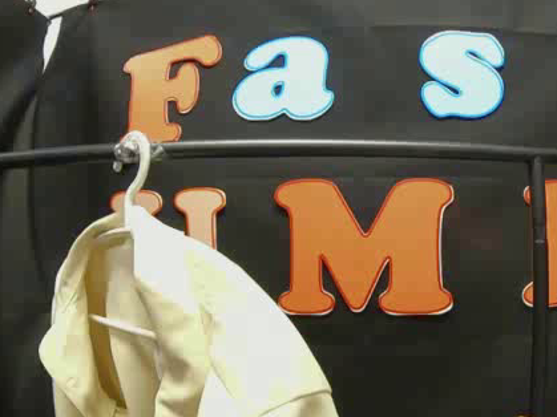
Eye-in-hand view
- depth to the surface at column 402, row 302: 34 inches.
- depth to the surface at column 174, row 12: 45 inches.
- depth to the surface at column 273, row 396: 10 inches.
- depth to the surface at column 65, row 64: 48 inches.
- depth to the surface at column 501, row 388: 32 inches.
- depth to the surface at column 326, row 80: 39 inches.
